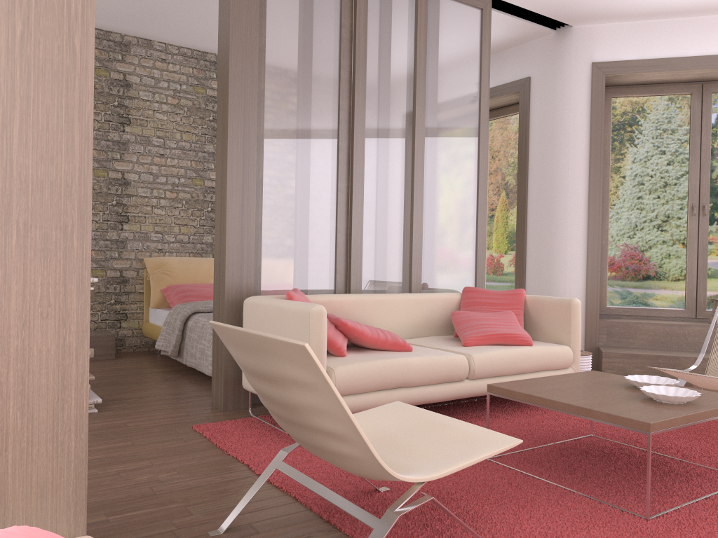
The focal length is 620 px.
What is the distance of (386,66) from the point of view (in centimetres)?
473

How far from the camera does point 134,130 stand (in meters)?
6.38

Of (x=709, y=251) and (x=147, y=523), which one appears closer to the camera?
(x=147, y=523)

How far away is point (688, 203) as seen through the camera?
19.4ft

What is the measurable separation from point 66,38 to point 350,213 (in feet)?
12.0

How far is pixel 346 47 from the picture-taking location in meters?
4.56

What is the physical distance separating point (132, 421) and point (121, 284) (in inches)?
116

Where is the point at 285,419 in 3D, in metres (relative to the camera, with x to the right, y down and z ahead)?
(-0.23, 0.48, 1.97)

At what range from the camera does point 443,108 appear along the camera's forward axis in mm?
4994

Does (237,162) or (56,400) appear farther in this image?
(237,162)

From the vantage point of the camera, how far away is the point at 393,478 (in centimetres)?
183

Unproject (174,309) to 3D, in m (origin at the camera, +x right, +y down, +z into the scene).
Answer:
(-1.61, 0.36, 5.45)

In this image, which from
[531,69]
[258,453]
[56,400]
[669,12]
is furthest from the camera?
[531,69]

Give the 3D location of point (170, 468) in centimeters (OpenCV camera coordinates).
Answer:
(-88, 93, 289)

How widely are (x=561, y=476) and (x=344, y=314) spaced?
1812 mm

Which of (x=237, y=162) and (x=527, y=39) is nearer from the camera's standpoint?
(x=237, y=162)

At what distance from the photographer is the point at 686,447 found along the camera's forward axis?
3.33m

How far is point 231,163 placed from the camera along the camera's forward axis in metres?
3.96

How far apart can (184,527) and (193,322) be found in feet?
9.93

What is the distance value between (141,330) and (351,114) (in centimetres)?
337

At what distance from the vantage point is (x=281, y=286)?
4317mm

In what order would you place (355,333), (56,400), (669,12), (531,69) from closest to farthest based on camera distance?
(56,400) → (355,333) → (669,12) → (531,69)

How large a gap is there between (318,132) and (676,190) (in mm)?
3657
